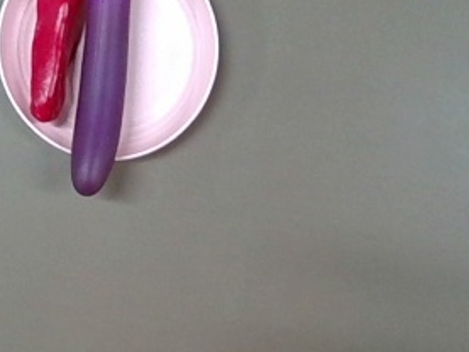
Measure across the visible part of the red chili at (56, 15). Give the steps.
True span ≈ 4.0 cm
Edges: (37, 13), (84, 18)
Span in pixels = √((84 − 37)² + (18 − 13)²) = 47 px
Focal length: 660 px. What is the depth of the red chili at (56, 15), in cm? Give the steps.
Distance from the camera = focal length × true span / span in pixels = 660 × 4.0 / 47 = 56.2 cm
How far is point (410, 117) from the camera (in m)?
0.620
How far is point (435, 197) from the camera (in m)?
0.632
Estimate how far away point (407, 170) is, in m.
0.628
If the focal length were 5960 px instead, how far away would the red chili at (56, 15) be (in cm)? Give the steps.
Distance from the camera = focal length × true span / span in pixels = 5960 × 4.0 / 47 = 507.2 cm
